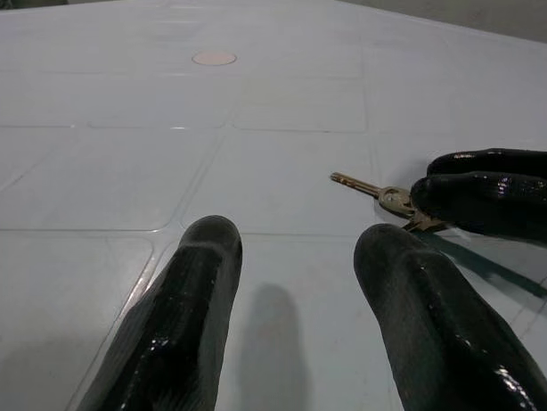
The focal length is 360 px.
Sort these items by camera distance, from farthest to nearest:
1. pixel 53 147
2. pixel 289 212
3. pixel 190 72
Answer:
pixel 190 72 → pixel 53 147 → pixel 289 212

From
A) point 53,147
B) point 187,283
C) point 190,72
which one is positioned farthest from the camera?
point 190,72

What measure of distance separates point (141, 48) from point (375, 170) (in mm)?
332

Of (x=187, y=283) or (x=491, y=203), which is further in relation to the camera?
(x=491, y=203)

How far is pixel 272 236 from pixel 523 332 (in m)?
0.110

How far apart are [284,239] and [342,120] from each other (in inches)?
5.46

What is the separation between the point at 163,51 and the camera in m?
0.410

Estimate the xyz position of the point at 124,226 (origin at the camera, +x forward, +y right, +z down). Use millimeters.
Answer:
(182, -75, 10)

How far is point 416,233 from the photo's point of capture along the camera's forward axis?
18.6 cm

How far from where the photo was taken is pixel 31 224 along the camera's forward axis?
0.594ft

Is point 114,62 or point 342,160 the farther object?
point 114,62

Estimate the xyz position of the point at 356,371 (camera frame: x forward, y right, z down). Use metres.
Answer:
(0.125, 0.029, 0.057)

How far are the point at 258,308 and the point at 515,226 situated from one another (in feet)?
0.363

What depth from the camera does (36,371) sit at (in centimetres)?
12.2

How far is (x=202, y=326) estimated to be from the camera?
0.062 m

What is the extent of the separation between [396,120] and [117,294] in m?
0.229

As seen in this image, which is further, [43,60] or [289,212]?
[43,60]

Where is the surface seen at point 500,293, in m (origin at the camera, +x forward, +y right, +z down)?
(0.156, 0.098, 0.038)

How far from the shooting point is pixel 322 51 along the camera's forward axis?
0.417m

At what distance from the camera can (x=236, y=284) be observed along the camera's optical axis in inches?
4.01

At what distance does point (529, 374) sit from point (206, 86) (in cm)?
32.1

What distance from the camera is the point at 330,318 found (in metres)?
0.141

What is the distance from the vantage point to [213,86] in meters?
0.330
